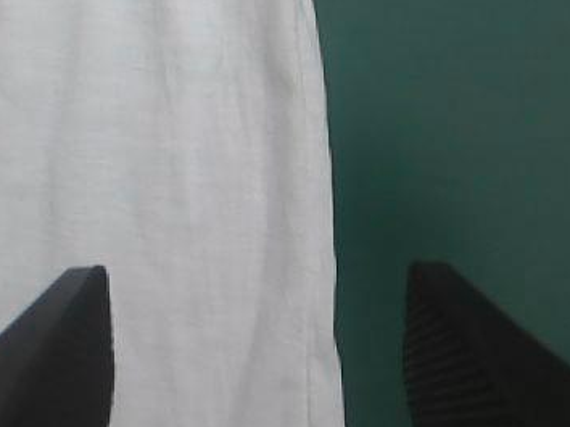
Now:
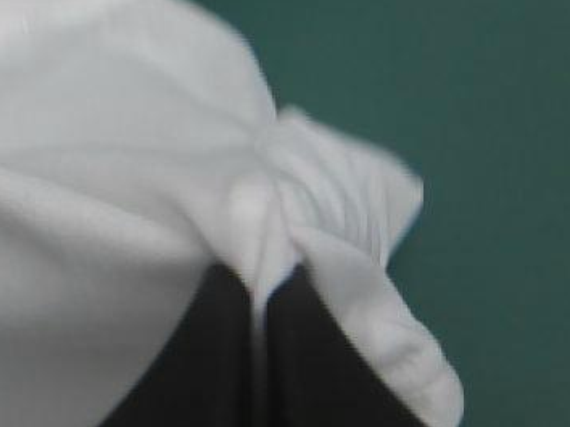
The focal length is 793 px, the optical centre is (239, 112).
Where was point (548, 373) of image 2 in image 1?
[498, 2]
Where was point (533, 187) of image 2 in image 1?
out of view
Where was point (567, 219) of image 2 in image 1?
out of view
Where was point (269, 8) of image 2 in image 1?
out of view
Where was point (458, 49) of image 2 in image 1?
out of view
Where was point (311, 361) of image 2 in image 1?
on the gripper
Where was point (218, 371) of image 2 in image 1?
on the gripper
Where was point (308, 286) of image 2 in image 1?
on the gripper
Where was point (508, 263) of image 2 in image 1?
out of view
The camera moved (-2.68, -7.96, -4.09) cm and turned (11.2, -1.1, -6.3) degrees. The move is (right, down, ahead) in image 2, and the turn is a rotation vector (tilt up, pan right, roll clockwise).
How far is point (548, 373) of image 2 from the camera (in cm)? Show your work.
In image 1: (498, 2)
Lens distortion: small
With the camera's turn undone = (498, 2) rotated by (-11.2, 1.1, 6.3) degrees = (516, 187)
Parallax in y = 187 - 373 = -186 px
Pixels from centre = 187 - 112 = 75 px
Depth = (focal length * move down - pixels from centre * move ahead) / parallax = (793 * (-7.96) - 75 * (-4.09)) / (-186) = (-6312.28 - (-306.75)) / (-186) = -6005.53 / (-186) = 32.3 cm
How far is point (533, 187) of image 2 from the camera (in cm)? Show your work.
In image 1: out of view, so can't triangulate
Estimated depth ≈ 34.8 cm
